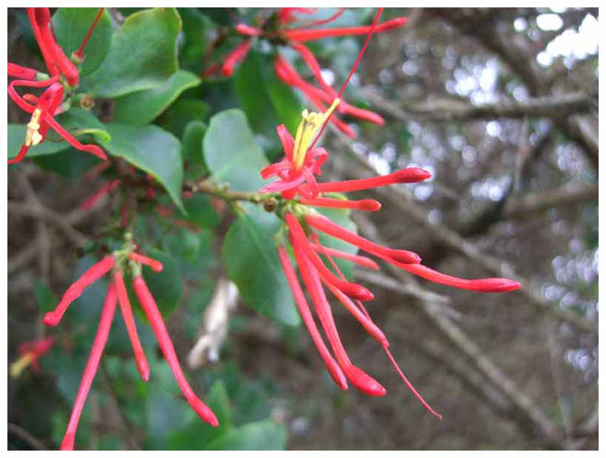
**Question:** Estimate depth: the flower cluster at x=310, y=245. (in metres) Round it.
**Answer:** 0.22m

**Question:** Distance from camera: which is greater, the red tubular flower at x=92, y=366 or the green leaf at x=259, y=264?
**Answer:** The green leaf

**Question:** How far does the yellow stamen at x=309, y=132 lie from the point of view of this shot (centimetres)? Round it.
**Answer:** 21cm

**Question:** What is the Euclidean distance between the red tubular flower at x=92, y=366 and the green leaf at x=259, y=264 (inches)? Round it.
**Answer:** 2in

